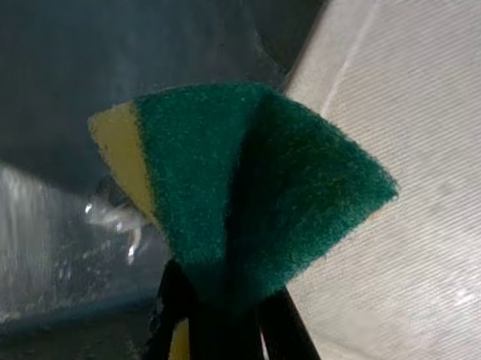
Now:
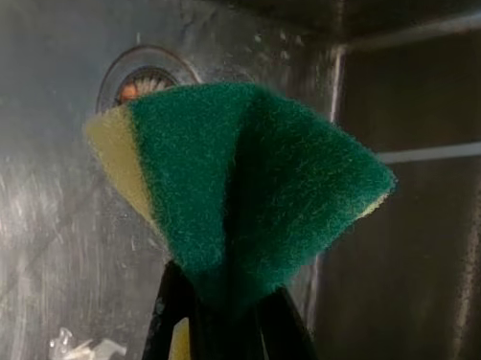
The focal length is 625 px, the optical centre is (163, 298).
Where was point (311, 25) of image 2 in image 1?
out of view
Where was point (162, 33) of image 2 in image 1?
out of view
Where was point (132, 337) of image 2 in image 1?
hidden
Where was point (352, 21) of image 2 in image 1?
out of view
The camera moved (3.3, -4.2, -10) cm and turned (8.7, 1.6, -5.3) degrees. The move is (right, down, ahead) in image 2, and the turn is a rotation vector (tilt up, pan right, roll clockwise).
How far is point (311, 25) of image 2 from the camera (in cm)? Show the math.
Same point in image 1: out of view, so can't triangulate
Estimated depth ≈ 60.4 cm
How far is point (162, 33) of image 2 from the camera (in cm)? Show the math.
Same point in image 1: out of view, so can't triangulate
Estimated depth ≈ 53.0 cm
